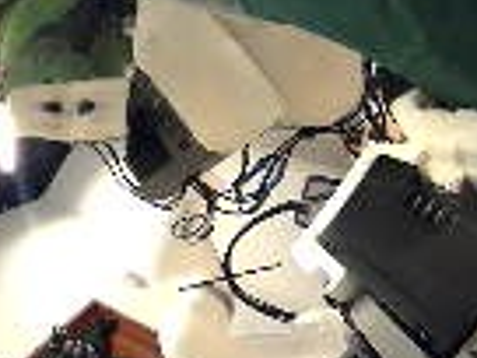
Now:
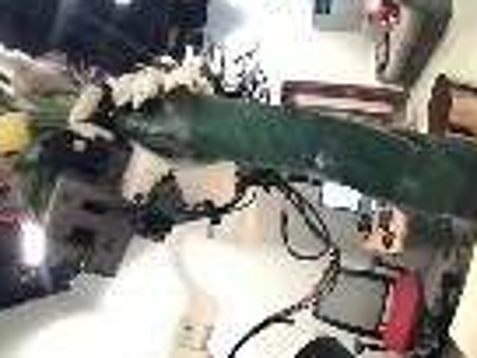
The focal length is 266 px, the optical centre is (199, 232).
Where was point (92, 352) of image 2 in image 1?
[75, 257]
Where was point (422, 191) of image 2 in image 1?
moved
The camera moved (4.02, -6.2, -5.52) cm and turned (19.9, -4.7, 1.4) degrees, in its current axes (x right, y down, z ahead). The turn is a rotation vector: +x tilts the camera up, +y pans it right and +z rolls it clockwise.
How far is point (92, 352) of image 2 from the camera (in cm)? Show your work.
In image 1: (75, 257)
Lens distortion: too large to triangulate
Depth by eye ≈ 208.5 cm
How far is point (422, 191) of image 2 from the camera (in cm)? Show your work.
In image 1: it moved, so can't triangulate
Depth by eye ≈ 9.7 cm
